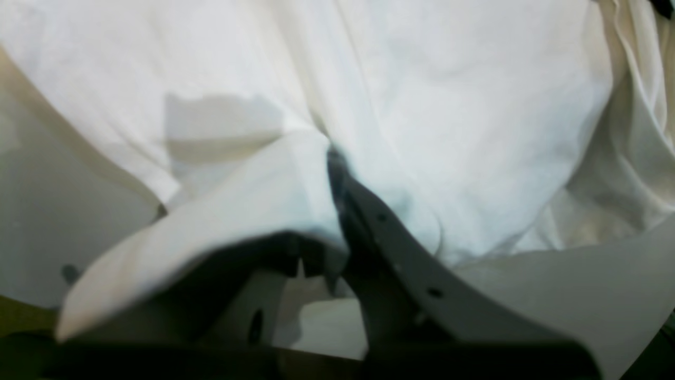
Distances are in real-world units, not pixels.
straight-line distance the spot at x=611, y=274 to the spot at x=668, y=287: 7.1cm
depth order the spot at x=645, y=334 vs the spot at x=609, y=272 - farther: the spot at x=645, y=334
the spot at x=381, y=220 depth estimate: 8.5cm
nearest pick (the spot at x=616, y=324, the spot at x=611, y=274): the spot at x=611, y=274
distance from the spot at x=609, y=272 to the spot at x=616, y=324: 7.1cm
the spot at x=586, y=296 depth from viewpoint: 20.1cm
